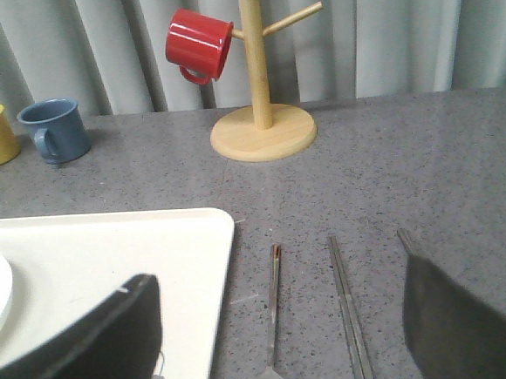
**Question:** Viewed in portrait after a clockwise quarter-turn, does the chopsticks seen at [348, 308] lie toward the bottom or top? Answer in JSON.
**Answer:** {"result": "bottom"}

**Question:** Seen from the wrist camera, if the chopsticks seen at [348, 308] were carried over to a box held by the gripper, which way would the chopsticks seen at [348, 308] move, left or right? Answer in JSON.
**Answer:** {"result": "left"}

